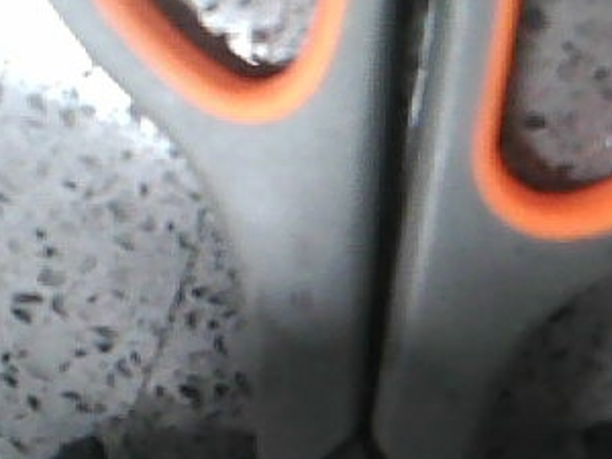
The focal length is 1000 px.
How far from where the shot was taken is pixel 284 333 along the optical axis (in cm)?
11.1

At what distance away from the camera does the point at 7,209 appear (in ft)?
0.38

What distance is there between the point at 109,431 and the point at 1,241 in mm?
26

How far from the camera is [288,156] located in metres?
0.10

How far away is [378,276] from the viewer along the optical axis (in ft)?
0.36

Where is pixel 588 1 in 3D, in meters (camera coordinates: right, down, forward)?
(0.029, -0.024, 0.103)

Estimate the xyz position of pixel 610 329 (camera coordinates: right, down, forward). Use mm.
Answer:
(36, 12, 115)

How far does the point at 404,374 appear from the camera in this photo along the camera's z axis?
110 millimetres

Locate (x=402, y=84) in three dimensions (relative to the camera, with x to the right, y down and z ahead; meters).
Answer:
(0.010, -0.015, 0.105)

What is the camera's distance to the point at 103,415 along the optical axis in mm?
122

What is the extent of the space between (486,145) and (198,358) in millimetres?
43

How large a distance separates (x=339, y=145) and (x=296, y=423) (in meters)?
0.03

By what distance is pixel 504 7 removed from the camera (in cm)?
9.8

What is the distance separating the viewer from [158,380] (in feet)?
0.40

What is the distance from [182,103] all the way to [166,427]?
43 millimetres

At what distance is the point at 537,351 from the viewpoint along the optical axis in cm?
11.7

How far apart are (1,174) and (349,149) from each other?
40 millimetres
